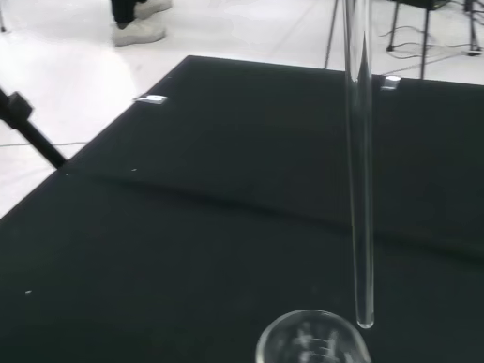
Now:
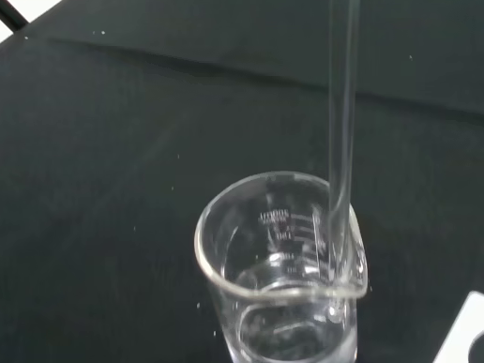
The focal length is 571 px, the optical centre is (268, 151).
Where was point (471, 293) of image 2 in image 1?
out of view
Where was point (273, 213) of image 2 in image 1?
[303, 337]
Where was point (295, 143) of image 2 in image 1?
[301, 269]
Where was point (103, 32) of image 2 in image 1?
[135, 169]
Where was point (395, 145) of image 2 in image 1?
[377, 270]
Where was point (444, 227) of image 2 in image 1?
[417, 337]
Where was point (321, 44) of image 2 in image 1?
[313, 182]
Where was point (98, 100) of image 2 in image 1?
[139, 232]
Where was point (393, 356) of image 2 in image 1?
out of view
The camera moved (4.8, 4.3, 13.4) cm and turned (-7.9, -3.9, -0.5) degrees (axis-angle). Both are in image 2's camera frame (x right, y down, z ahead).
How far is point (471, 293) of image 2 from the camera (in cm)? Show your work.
Match in image 1: out of view, so can't triangulate
Depth by eye ≈ 31.4 cm
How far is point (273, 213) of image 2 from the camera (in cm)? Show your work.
Match in image 1: (303, 337)
Lens distortion: small
With the camera's turn undone = (303, 337) rotated by (7.9, 3.9, 0.5) degrees = (339, 254)
Disparity in x = 339 - 273 = 66 px
Pixels from centre = 339 - 268 = 71 px
Depth = (focal length * move right - pixels from centre * move ahead) / disparity = (571 * 4.8 - 71 * 13.4) / 66 = (2740.8 - 951.4) / 66 = 1789.4 / 66 = 27.1 cm
